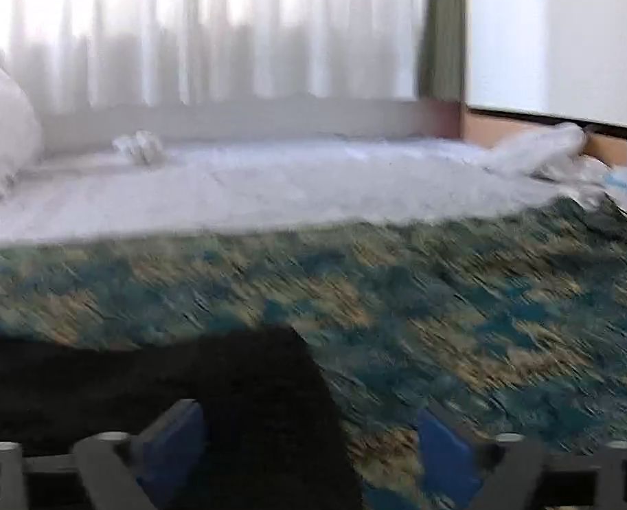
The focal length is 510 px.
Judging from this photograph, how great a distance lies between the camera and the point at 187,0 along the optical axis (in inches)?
59.98

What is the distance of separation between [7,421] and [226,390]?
4.55 inches

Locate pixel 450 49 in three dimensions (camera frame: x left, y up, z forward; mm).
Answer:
(-482, 731, 1681)

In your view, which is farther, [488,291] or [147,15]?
[147,15]

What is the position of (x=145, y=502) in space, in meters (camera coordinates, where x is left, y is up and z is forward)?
(0.025, -0.037, 0.068)

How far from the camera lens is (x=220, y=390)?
22.3 centimetres

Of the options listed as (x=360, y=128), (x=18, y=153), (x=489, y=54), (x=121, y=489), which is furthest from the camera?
(x=360, y=128)

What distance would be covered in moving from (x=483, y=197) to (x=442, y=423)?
755 millimetres

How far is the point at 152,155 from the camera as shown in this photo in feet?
4.118

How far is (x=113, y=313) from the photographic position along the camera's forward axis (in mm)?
404

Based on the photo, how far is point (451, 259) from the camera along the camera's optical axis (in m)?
0.528

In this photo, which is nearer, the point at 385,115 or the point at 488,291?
the point at 488,291

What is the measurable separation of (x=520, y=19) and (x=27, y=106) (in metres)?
1.468

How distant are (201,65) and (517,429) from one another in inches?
63.09

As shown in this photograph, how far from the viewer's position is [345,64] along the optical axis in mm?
1716

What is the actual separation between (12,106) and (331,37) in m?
1.058

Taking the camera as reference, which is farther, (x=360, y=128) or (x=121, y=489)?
(x=360, y=128)

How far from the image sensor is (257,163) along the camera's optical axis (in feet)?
3.934

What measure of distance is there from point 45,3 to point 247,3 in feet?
2.282

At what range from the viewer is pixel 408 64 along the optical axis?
5.752ft

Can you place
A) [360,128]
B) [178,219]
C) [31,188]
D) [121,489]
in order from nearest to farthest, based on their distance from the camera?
[121,489] < [178,219] < [31,188] < [360,128]

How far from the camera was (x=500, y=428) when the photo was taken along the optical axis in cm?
25.7

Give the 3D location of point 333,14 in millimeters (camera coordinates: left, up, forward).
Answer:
(-68, 837, 1657)
